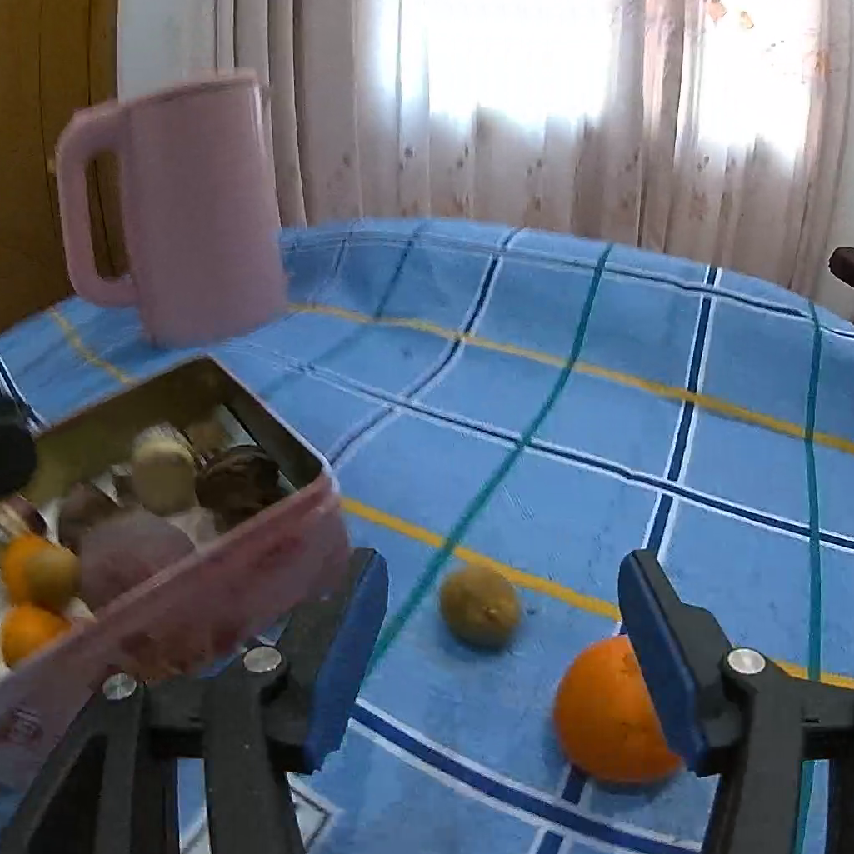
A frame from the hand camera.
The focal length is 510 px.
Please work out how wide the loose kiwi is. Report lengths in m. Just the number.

0.030

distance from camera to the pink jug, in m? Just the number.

0.307

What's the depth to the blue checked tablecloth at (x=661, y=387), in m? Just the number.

0.298

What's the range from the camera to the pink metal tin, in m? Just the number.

0.149

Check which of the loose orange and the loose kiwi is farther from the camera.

loose kiwi

